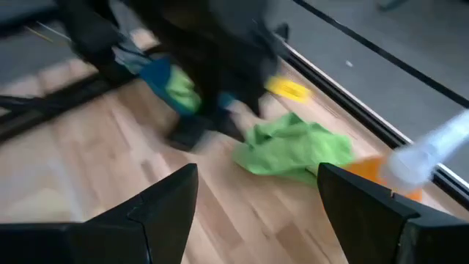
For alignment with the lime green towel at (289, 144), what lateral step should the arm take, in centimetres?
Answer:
From here, 7.7 centimetres to the right.
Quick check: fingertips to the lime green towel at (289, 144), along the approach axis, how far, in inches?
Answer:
11.5 inches in the pointing direction.
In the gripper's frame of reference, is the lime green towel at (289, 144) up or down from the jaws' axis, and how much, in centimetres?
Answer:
Move the gripper 11.1 centimetres down.
